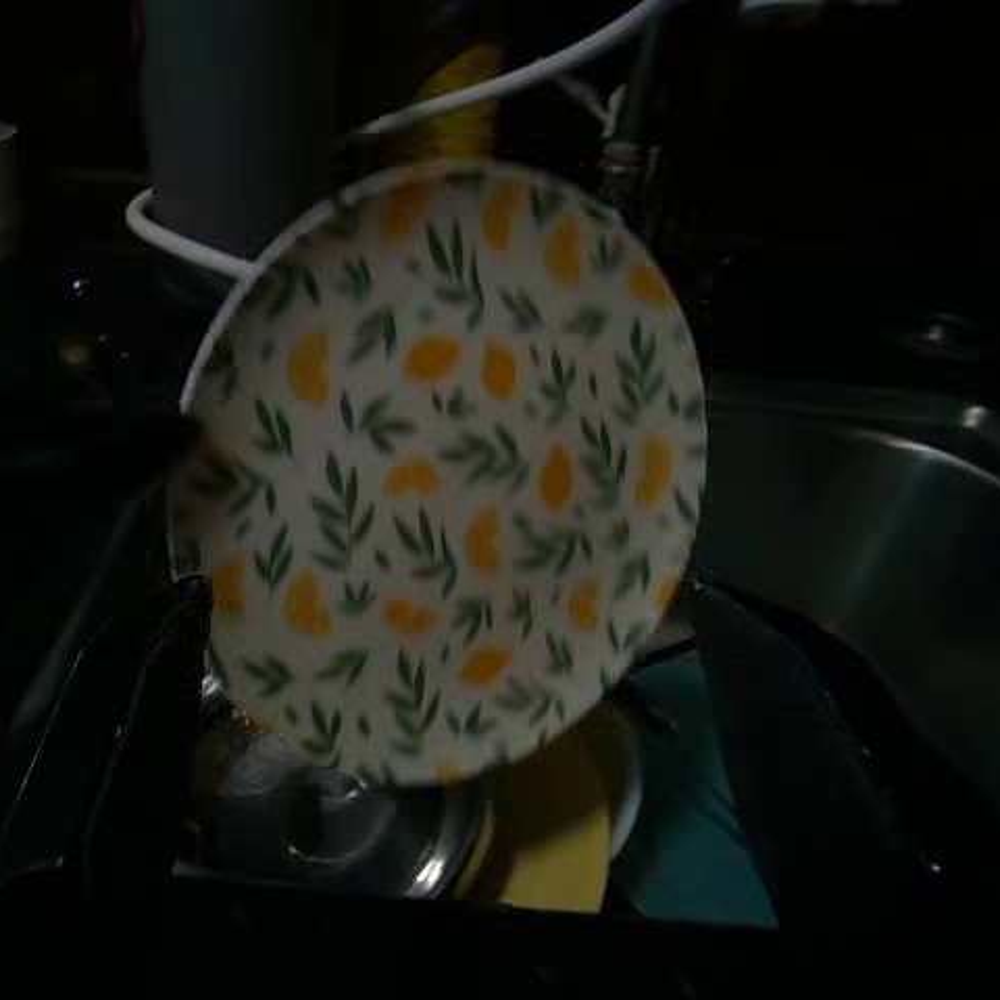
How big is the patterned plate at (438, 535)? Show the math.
Real span: about 19.1 cm
Opposite edges: (438, 163), (438, 778)
Apparent span = 778 - 163 = 615 px
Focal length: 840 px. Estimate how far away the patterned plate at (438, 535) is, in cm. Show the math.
Distance from the camera = focal length * real span / apparent span = 840 * 19.1 / 615 = 26.1 cm
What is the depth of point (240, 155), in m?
0.46
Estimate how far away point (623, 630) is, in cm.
28.8
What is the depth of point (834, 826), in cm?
7.6
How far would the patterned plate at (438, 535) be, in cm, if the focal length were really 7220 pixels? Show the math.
Distance from the camera = focal length * real span / apparent span = 7220 * 19.1 / 615 = 224.2 cm
